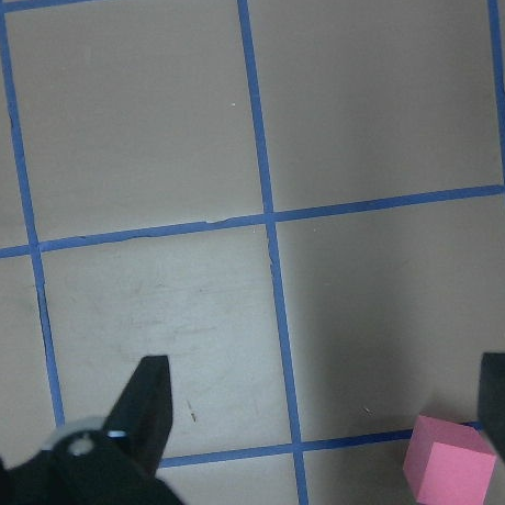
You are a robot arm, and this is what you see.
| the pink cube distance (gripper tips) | 373 mm |
